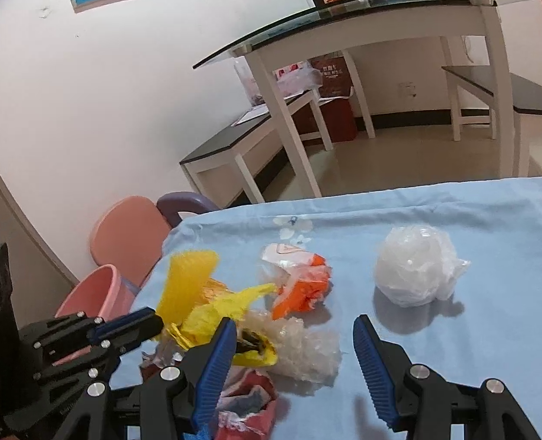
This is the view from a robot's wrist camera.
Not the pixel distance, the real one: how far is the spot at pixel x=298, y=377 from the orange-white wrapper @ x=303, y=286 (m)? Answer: 0.064 metres.
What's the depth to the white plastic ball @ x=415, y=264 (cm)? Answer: 14.4 centimetres.
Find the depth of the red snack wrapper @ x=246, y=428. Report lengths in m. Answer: 0.119 metres.
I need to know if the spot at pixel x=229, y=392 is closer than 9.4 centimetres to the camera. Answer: No.
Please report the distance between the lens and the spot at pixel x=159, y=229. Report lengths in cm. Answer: 89.3 centimetres.
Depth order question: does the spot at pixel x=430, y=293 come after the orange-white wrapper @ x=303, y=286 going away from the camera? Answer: No.
